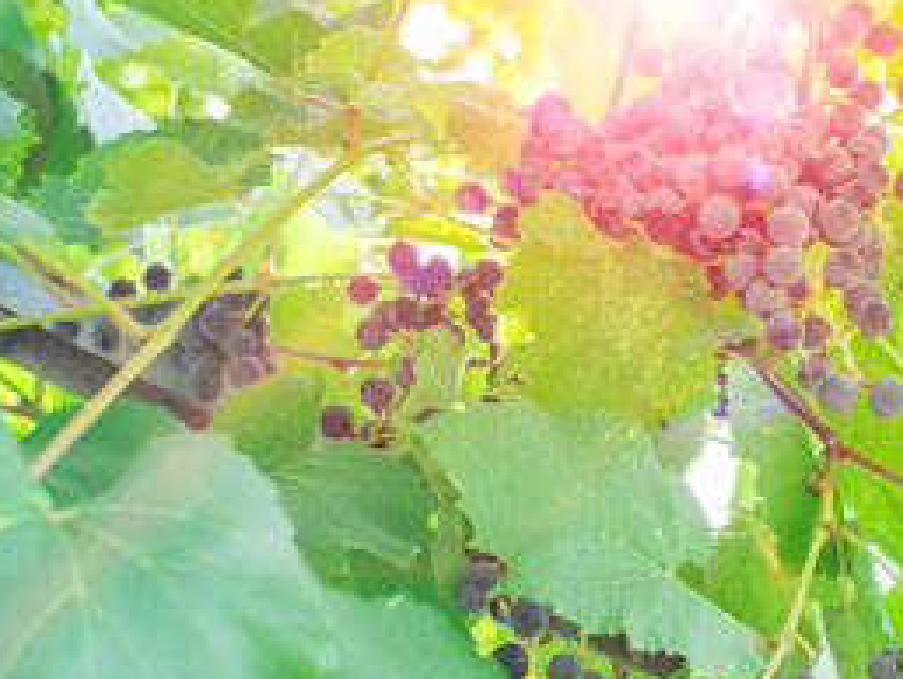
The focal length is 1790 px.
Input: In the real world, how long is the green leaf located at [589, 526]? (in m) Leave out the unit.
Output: 0.113
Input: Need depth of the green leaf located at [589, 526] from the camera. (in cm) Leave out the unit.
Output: 52.0
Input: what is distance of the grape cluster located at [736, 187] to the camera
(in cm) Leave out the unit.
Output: 52.5
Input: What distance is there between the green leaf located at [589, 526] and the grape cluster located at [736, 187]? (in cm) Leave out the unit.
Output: 10.8
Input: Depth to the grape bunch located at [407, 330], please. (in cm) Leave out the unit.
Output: 62.2
